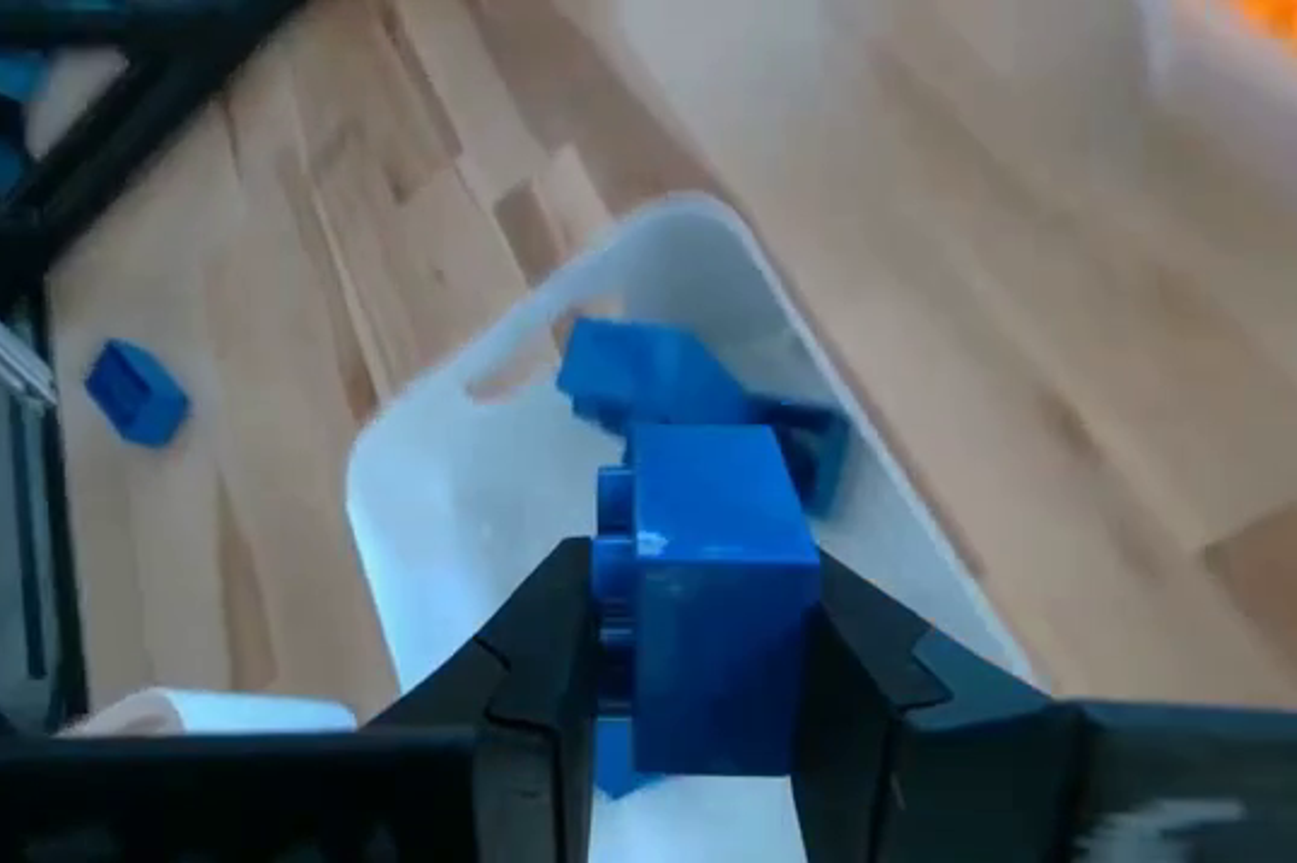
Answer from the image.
> Measure the width of the blue block at (131,384) from the image.
A. 3.8 centimeters
B. 2.7 centimeters
A
